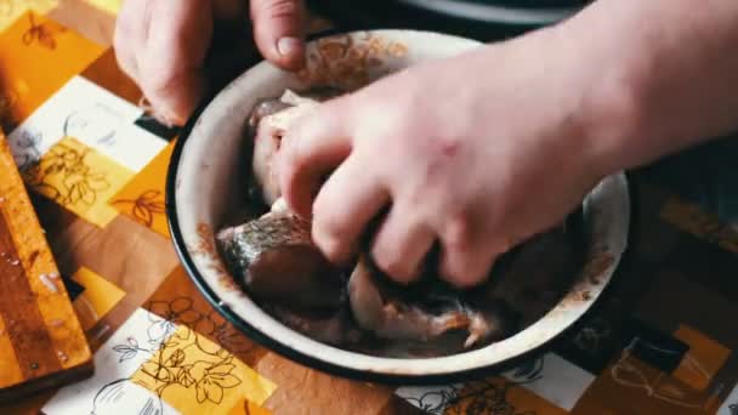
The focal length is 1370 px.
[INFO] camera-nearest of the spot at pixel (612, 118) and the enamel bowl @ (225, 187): spot at pixel (612, 118)
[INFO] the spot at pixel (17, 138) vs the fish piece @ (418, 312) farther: spot at pixel (17, 138)
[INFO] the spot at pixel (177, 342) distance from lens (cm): 75
